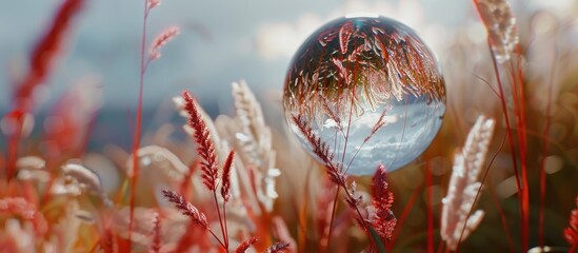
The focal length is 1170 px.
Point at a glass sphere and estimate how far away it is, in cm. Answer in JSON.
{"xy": [365, 92], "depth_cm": 57.6}
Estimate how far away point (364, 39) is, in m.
0.604
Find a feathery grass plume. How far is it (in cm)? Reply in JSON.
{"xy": [465, 185], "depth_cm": 56.1}
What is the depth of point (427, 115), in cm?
62.6
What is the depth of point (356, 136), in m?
0.597
